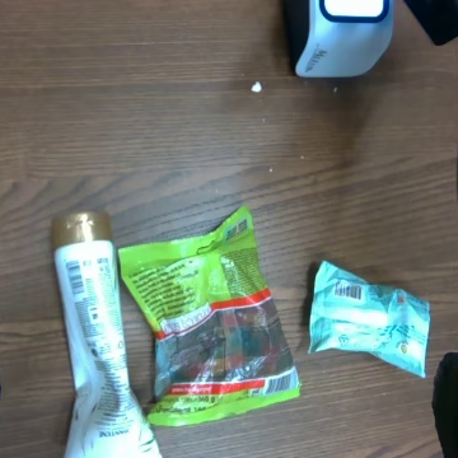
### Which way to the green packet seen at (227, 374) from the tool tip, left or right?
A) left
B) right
B) right

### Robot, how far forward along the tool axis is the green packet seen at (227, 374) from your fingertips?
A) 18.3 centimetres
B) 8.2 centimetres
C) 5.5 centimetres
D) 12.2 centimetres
A) 18.3 centimetres

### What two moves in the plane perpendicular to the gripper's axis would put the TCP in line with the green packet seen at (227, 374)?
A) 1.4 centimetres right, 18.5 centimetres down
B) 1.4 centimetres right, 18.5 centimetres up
A) 1.4 centimetres right, 18.5 centimetres down

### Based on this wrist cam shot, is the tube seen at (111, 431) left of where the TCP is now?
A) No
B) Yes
B) Yes

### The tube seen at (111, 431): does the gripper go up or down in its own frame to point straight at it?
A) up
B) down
B) down

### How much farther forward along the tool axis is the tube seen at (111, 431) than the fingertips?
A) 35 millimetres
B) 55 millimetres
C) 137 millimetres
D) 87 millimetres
C) 137 millimetres

